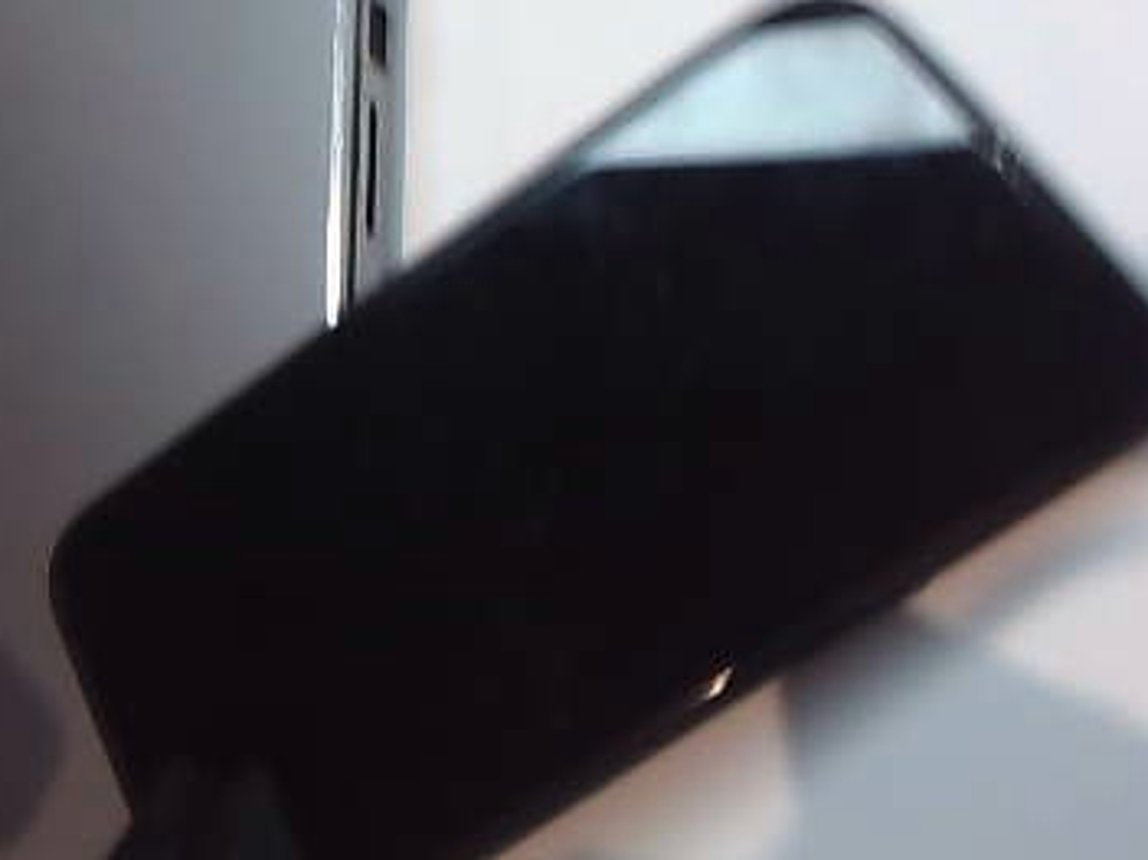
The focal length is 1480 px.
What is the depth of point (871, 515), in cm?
19.1
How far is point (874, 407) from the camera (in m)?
0.195
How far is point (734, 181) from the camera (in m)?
0.214
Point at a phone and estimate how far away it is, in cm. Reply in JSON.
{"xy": [783, 341], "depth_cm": 20.3}
